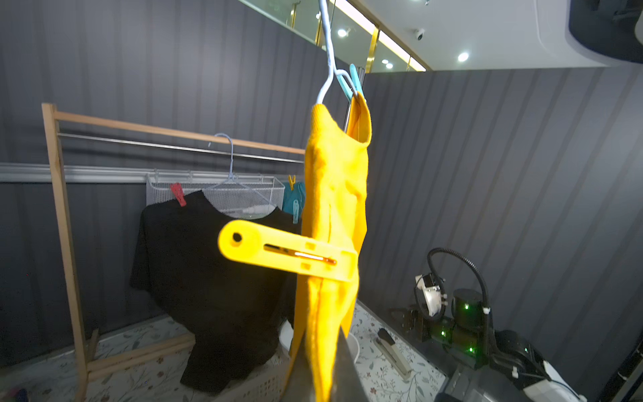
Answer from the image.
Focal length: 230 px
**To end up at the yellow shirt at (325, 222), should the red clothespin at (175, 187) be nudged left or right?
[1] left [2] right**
[2]

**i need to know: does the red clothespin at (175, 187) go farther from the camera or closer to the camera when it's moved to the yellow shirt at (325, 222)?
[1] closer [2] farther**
[1]

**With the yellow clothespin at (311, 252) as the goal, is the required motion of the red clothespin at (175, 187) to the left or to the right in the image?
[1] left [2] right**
[2]

